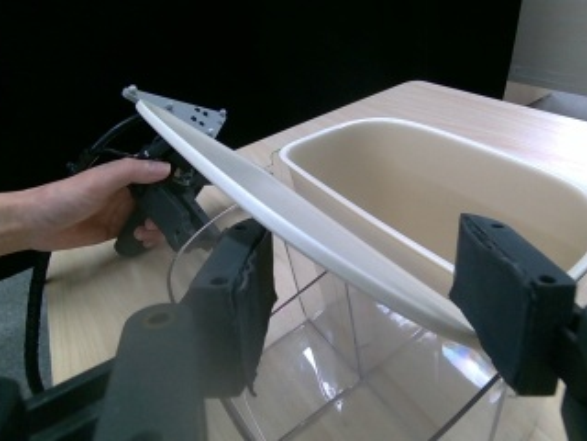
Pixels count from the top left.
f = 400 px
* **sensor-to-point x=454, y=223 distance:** 22.0 centimeters
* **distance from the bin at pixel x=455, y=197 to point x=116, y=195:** 29.5 centimeters
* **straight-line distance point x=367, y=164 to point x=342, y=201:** 8.1 centimeters
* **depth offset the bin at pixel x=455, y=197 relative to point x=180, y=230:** -12.4 centimeters
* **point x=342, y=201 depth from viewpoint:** 17.8 centimeters
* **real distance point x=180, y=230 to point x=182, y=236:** 0.5 centimeters
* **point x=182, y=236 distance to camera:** 33.7 centimeters
